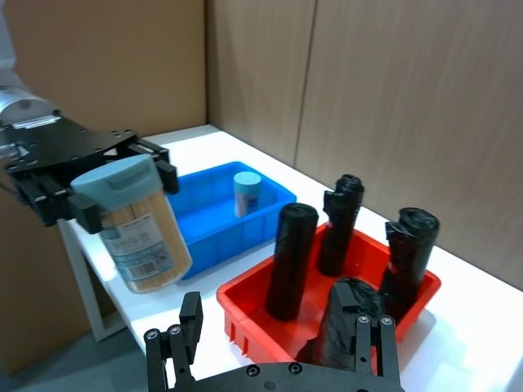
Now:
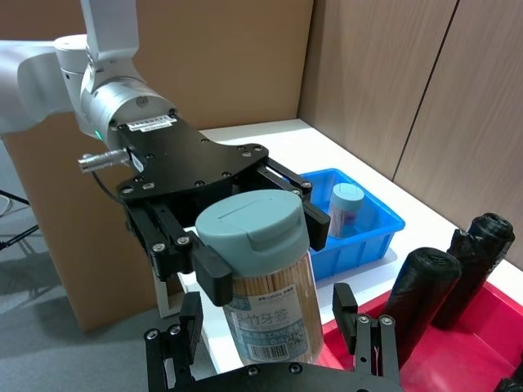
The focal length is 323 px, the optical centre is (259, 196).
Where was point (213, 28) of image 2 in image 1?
[110, 45]
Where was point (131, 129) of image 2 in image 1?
[17, 127]
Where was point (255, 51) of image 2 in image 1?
[156, 64]
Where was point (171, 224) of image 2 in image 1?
[52, 186]
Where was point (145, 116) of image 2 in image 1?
[30, 117]
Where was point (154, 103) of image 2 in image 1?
[37, 105]
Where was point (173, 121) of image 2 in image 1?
[57, 119]
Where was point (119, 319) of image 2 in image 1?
[50, 352]
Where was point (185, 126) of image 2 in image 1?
[68, 122]
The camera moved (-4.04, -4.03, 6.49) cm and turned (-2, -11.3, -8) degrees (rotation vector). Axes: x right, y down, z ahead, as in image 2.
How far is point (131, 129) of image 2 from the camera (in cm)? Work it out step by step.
Same point in image 1: (17, 127)
Lens distortion: small
With the camera's turn undone = (17, 127) rotated by (2, 11.3, 8) degrees = (114, 98)
Disparity in y = 98 − 129 = -31 px
Pixels from centre = 98 − 196 = -98 px
Depth = (focal length × move down − pixels from centre × move ahead) ÷ disparity = (323 × (-4.03) − (-98) × 6.49) ÷ (-31) = (-1301.69 − (-636.02)) ÷ (-31) = -665.67 ÷ (-31) = 21.5 cm
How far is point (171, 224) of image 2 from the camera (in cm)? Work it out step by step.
Same point in image 1: (52, 186)
Lens distortion: small
With the camera's turn undone = (52, 186) rotated by (2, 11.3, 8) degrees = (136, 154)
Disparity in y = 154 − 224 = -70 px
Pixels from centre = 154 − 196 = -42 px
Depth = (focal length × move down − pixels from centre × move ahead) ÷ disparity = (323 × (-4.03) − (-42) × 6.49) ÷ (-70) = (-1301.69 − (-272.58)) ÷ (-70) = -1029.11 ÷ (-70) = 14.7 cm
